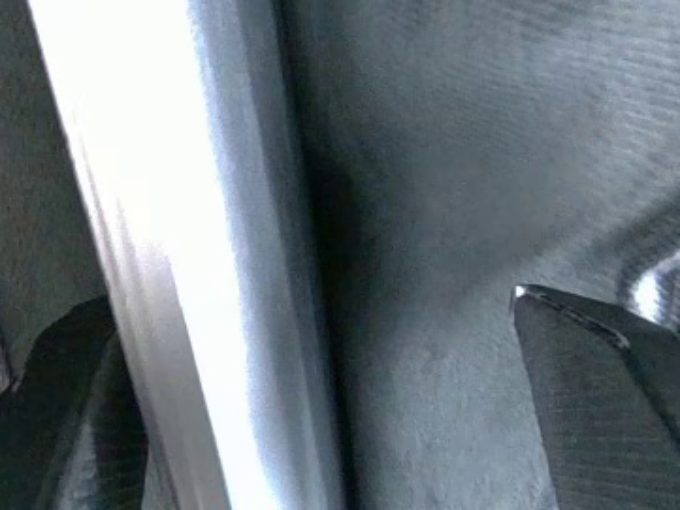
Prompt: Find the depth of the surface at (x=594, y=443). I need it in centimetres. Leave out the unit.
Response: 8.5

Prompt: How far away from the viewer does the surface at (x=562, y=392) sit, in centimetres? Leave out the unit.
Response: 9.4

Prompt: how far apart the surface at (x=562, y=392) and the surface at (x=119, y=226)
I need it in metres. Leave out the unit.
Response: 0.058

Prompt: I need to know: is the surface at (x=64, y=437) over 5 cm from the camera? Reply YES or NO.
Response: YES

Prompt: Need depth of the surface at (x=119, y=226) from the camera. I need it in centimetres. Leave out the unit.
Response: 6.4

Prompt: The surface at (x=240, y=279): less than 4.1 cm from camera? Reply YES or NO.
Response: NO

